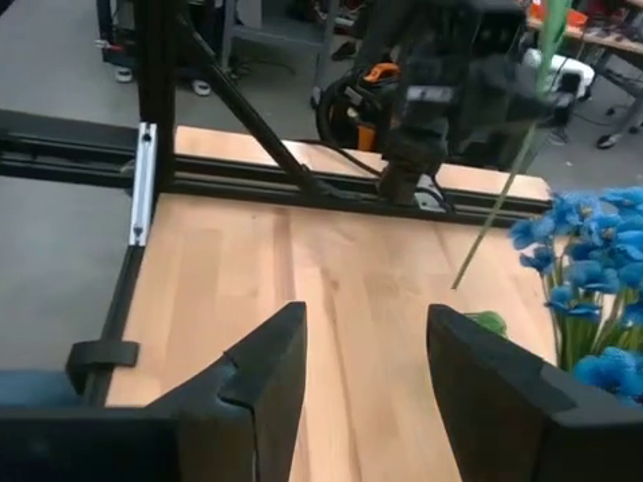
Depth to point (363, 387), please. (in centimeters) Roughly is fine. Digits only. 46
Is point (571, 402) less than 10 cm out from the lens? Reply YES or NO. YES
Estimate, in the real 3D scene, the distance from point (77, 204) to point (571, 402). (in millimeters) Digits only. 1951
